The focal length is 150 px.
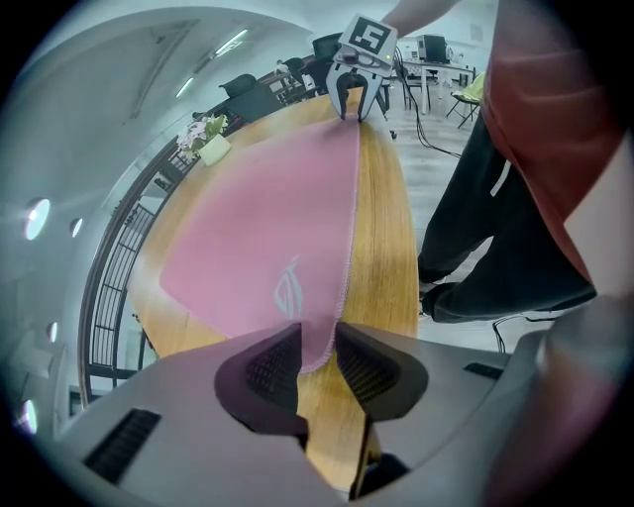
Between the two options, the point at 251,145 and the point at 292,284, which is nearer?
the point at 292,284

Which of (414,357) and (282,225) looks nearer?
(414,357)

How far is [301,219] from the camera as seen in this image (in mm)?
167

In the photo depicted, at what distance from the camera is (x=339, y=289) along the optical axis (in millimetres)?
120

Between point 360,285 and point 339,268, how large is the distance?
0.075 feet

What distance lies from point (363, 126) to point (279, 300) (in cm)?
32.6

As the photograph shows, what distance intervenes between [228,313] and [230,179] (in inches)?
11.93

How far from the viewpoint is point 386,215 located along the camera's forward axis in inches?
5.37

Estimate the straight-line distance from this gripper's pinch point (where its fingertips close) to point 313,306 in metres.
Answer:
0.02

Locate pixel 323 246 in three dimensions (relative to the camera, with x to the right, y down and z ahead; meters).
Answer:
(0.007, -0.005, 0.143)

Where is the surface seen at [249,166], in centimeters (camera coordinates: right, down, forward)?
(-15.2, -19.1, 29.8)

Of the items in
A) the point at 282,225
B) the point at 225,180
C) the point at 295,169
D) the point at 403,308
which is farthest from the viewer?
the point at 225,180

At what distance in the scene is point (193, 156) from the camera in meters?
0.46

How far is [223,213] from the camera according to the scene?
240 mm

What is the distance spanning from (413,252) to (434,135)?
6.676 ft

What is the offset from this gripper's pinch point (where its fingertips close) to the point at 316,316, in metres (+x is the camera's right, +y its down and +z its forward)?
(-0.008, 0.000, 0.006)

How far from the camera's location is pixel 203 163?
57.2 cm

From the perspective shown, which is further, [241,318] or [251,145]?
[251,145]

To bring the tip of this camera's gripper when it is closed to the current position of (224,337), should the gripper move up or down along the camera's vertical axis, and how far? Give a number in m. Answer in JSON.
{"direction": "down", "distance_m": 0.043}

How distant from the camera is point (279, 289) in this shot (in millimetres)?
137

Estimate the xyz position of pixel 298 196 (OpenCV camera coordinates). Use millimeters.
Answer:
(-23, -70, 186)

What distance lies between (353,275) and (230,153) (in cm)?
58.6

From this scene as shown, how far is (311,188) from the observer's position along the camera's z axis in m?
0.19

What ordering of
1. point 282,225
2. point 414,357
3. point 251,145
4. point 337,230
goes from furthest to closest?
point 251,145 → point 282,225 → point 337,230 → point 414,357

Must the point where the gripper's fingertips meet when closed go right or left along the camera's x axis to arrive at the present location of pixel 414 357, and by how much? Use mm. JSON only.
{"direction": "right", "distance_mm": 39}

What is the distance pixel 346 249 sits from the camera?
5.28 inches

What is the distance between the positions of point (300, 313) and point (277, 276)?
0.04 meters
